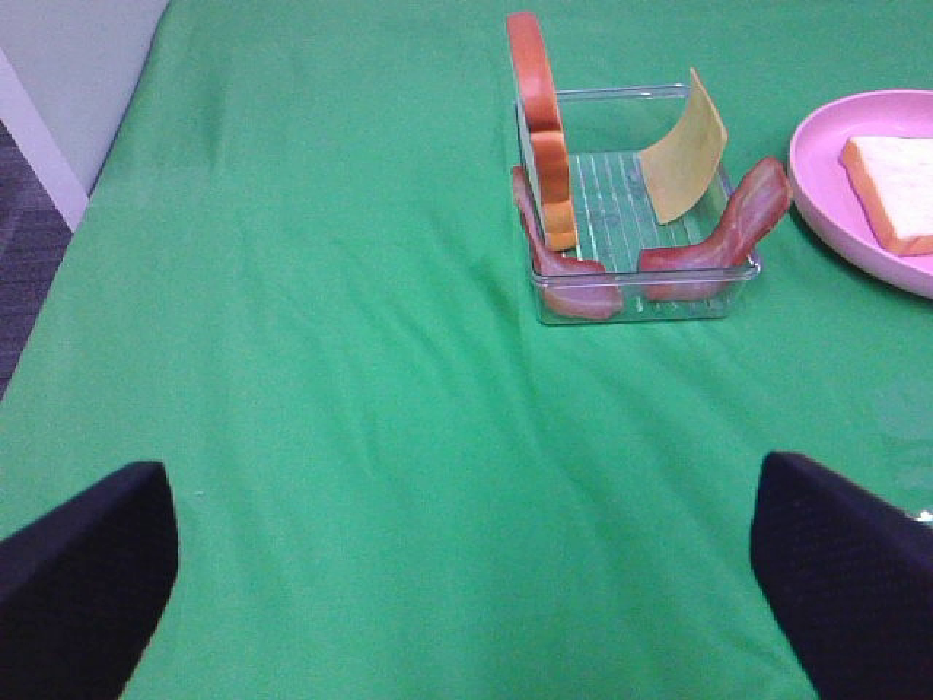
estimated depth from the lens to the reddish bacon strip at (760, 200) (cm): 42.0
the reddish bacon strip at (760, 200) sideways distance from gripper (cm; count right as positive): 17.7
